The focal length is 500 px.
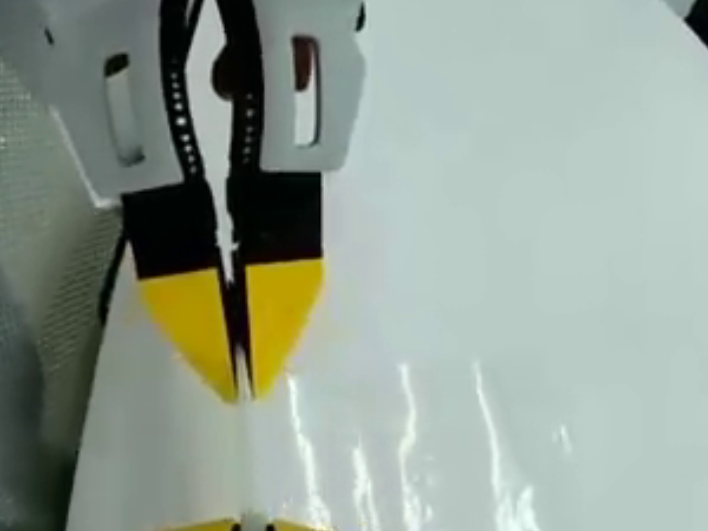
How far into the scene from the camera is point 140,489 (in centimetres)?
17.6

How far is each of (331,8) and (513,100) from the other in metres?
0.357

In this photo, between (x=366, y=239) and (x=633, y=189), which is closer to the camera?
(x=366, y=239)

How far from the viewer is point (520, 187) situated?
0.353 meters

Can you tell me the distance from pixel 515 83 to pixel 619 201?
0.149 metres

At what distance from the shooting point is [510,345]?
27.2 cm

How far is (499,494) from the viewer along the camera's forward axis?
0.222m

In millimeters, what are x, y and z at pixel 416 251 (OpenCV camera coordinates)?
(36, -8, 289)

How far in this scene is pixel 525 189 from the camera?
35.4 centimetres

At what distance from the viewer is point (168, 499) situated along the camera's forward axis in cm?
17.8

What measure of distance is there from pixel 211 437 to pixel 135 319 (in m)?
0.067

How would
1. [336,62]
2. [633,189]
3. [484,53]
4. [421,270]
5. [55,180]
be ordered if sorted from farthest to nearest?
1. [484,53]
2. [633,189]
3. [421,270]
4. [55,180]
5. [336,62]

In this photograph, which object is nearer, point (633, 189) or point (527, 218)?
point (527, 218)

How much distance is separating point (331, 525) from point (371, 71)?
0.326 meters

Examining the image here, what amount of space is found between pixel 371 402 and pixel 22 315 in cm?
16.8

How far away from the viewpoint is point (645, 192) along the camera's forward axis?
423mm

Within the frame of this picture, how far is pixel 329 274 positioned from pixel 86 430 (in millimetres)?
144

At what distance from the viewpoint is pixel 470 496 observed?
0.714 ft

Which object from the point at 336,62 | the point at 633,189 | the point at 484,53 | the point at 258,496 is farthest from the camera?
the point at 484,53

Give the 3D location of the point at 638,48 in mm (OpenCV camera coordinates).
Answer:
(508, -366, 701)

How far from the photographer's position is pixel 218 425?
0.202 metres

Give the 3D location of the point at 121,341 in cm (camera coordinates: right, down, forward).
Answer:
(-10.5, 3.5, 20.8)
